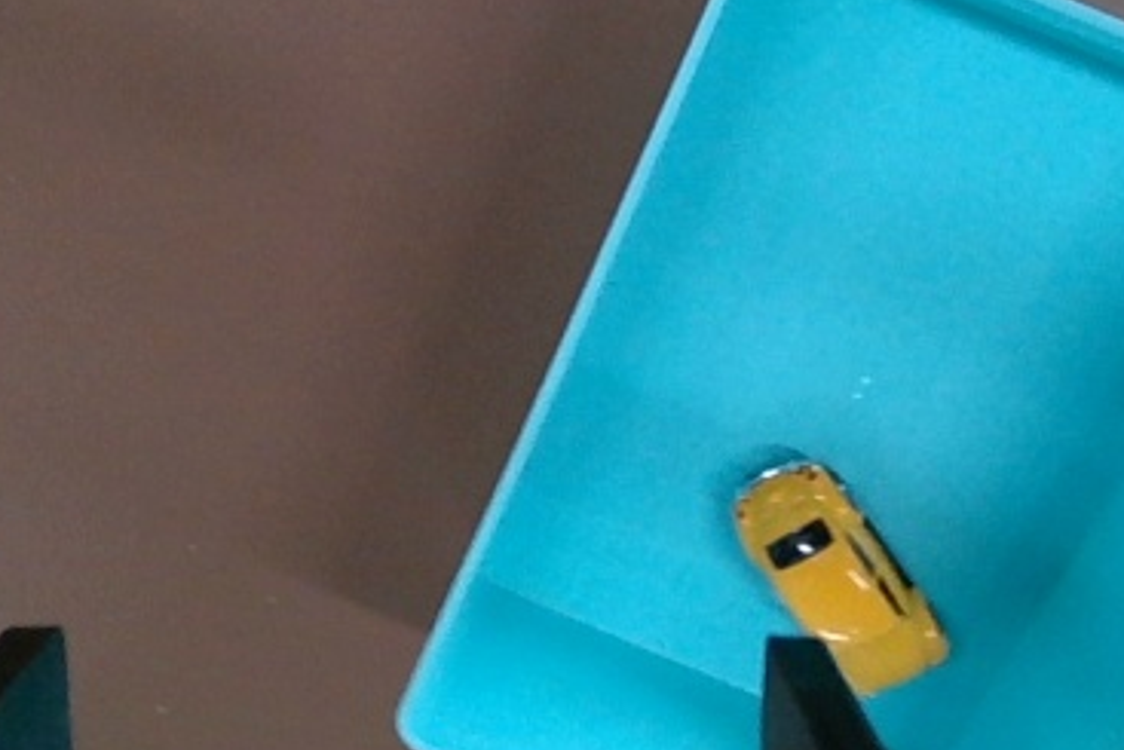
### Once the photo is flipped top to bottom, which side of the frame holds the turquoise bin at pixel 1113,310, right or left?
Right.

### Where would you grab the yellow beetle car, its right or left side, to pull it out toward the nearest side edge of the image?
Right.

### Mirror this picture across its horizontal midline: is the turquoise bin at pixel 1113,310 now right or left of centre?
Right.

